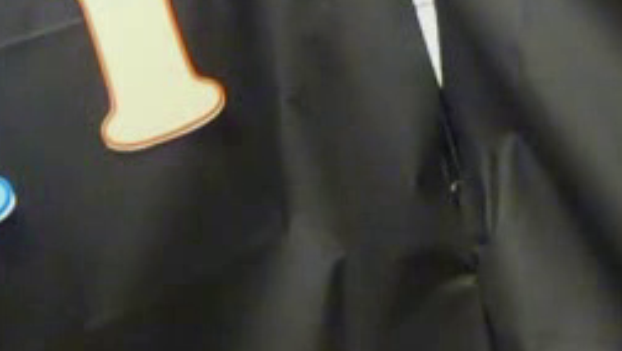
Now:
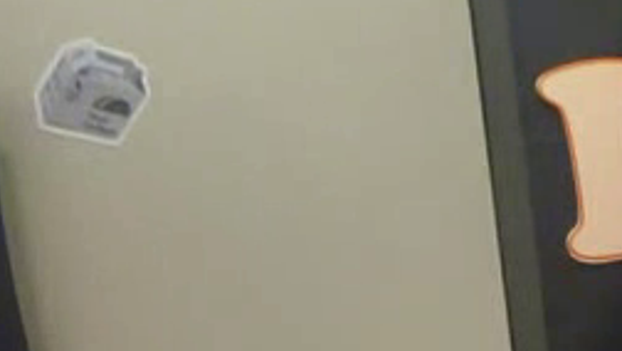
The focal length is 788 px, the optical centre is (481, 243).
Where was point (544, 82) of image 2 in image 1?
out of view
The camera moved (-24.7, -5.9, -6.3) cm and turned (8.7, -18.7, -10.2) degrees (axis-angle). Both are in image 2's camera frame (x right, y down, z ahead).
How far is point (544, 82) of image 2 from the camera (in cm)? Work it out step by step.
Same point in image 1: out of view, so can't triangulate
Estimated depth: about 103.1 cm
